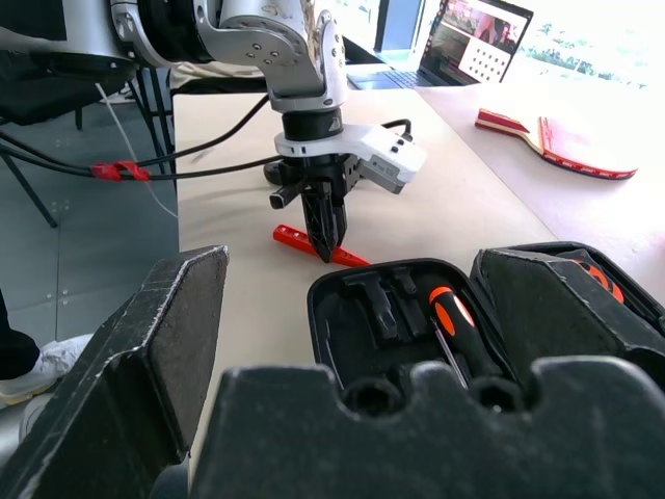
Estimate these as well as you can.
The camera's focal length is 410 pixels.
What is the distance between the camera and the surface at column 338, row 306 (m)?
Around 0.323 m.

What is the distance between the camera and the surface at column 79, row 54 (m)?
Around 0.251 m.

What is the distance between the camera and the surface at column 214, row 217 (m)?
Around 0.407 m.

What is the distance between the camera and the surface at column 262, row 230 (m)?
Around 0.397 m.

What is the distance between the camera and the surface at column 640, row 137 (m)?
Around 0.557 m.

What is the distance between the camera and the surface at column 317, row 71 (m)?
Around 0.274 m.

